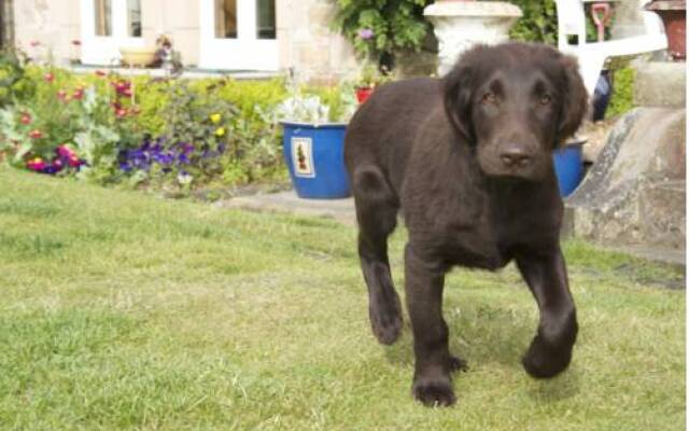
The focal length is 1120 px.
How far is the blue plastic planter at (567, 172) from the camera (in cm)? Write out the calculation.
Edges: (568, 142), (567, 196)
Actual span ≈ 37.8 cm
Apparent span = √((568 − 567)² + (196 − 142)²) = 54 px
Distance = focal length × actual span ÷ apparent span = 1120 × 37.8 ÷ 54 = 784.0 cm
